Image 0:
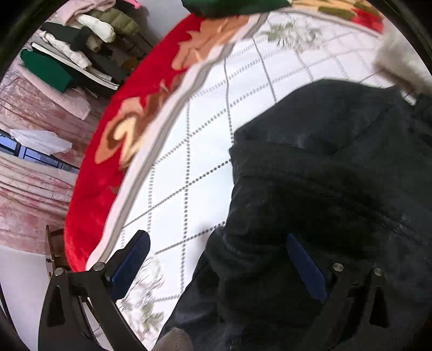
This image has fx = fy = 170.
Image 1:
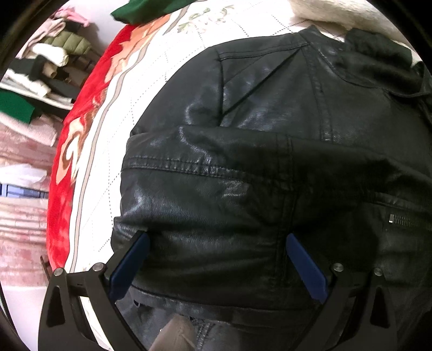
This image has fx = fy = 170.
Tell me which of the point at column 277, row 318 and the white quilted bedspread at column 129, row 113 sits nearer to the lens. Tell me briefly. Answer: Going with the point at column 277, row 318.
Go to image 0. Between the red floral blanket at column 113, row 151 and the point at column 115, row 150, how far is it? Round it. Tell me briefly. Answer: Looks like 1 cm.
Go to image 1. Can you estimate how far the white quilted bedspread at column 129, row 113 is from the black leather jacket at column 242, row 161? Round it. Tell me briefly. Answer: Approximately 20 cm.
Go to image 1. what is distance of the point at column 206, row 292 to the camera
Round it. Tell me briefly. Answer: 10 cm or so.
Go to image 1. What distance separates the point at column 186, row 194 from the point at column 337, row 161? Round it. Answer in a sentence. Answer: I get 10 cm.
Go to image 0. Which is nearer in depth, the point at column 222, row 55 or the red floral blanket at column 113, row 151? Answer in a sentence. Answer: The point at column 222, row 55 is closer.
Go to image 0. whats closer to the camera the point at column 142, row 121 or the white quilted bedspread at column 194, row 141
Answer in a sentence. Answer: It looks like the white quilted bedspread at column 194, row 141 is nearer.
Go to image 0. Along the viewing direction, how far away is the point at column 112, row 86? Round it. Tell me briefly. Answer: Depth: 93 cm.
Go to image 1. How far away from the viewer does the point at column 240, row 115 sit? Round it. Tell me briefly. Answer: 14 cm from the camera.
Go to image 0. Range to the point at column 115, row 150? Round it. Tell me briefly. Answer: 31 cm or so.
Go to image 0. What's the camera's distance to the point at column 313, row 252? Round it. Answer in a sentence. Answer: The camera is 8 cm from the point at column 313, row 252.
